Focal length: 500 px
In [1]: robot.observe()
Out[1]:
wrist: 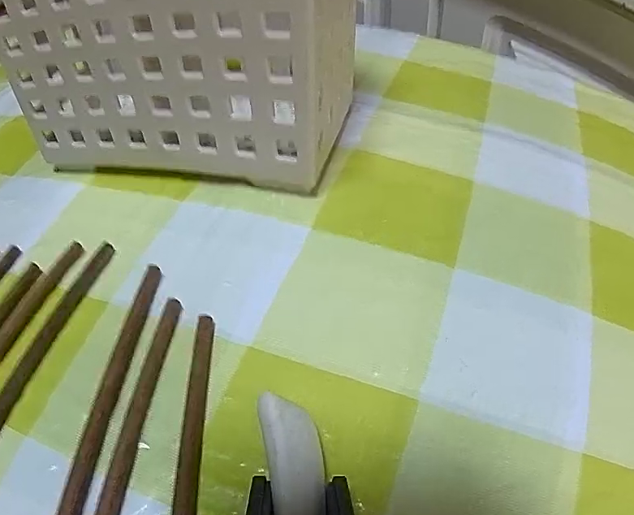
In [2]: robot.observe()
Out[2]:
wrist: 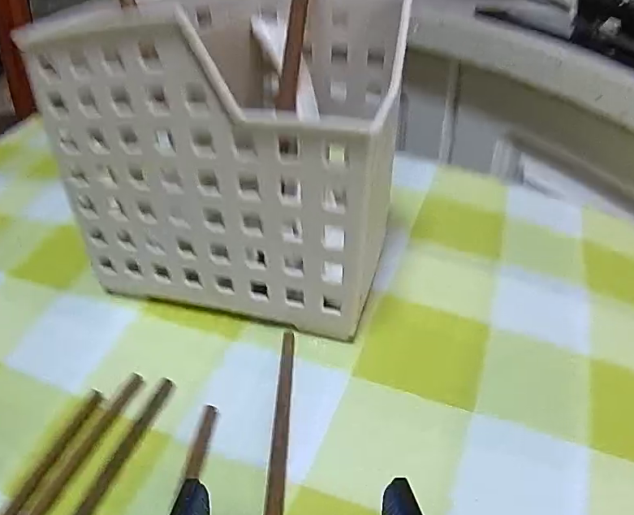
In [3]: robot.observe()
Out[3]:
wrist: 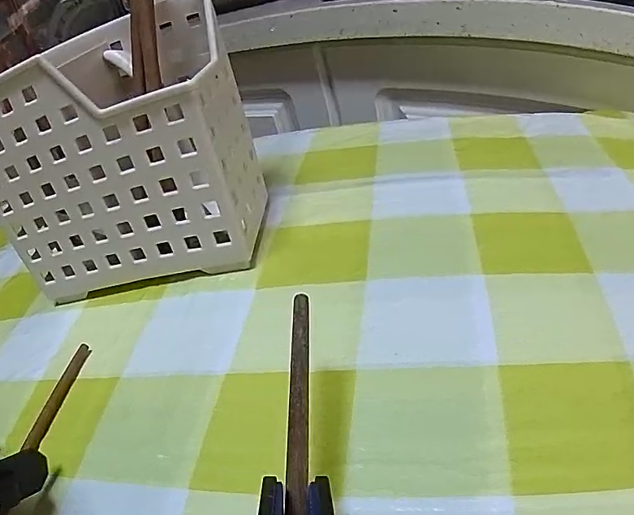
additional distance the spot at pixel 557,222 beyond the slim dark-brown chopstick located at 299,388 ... 10.5cm
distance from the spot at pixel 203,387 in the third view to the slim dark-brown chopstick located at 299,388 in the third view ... 7.1cm
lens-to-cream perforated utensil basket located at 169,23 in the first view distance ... 16.0cm
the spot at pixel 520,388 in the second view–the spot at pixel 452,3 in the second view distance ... 54.4cm
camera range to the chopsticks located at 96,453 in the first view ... 13.2cm
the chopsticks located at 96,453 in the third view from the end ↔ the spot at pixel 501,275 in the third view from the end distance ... 15.4cm
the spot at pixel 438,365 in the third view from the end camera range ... 15.5cm
